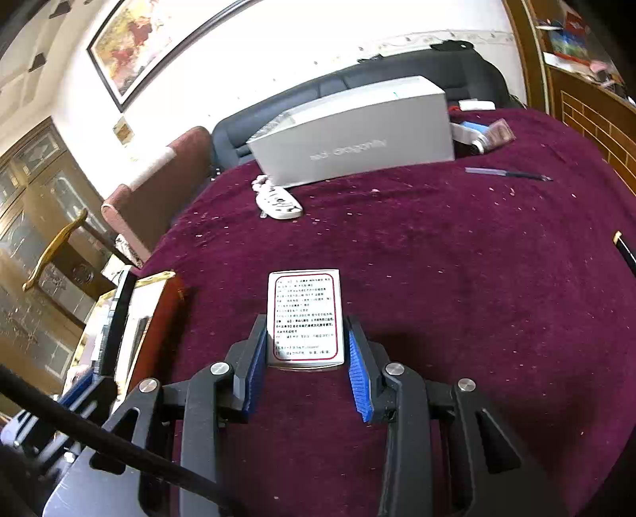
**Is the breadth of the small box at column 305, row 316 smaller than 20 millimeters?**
No.

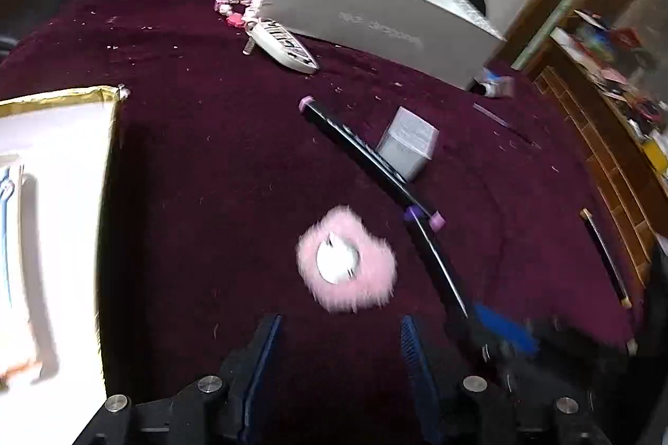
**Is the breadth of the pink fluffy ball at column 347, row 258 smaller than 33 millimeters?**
No.

